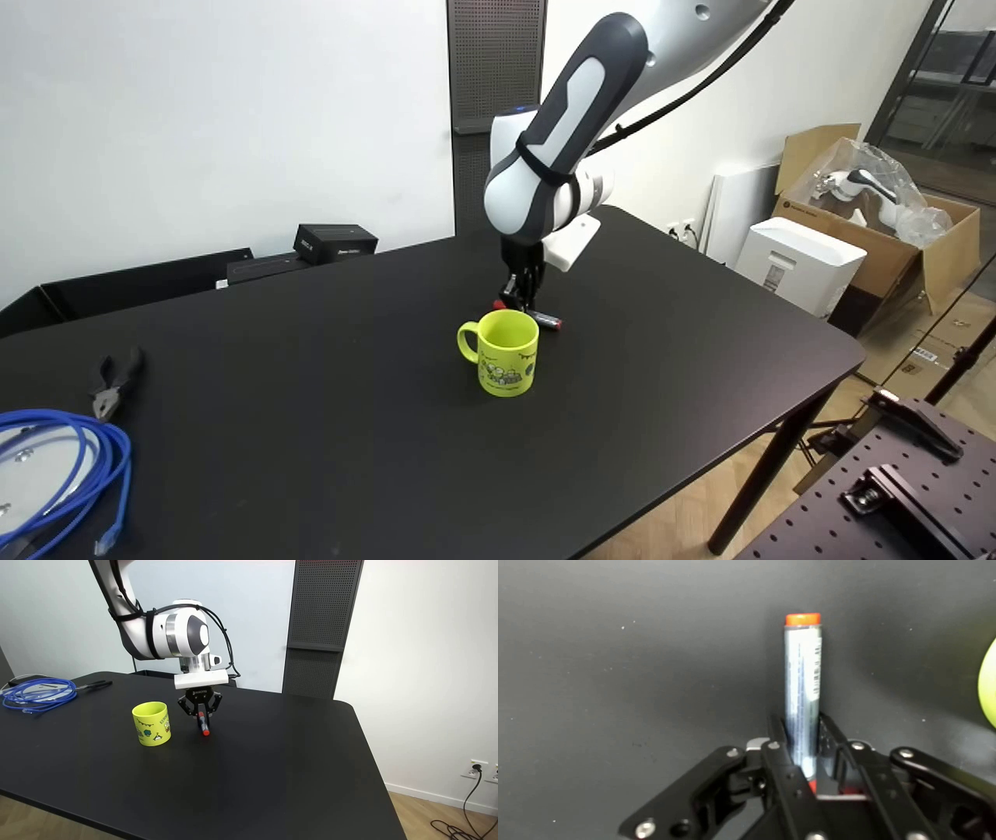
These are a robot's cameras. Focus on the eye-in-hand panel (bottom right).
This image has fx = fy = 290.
Range to the pale labelled barrel at (803, 672)? A rough figure will do. Use a full sentence. The camera is separated from the pale labelled barrel at (803, 672) by 14 cm.
please estimate depth for pixel (899, 636)
A rough figure will do. Use a full sentence. The camera sees pixel (899, 636) at a depth of 16 cm.
How much distance separates the camera from pixel (761, 623)? A rough figure will do. Use a full sentence. In this image, the depth of pixel (761, 623) is roughly 16 cm.
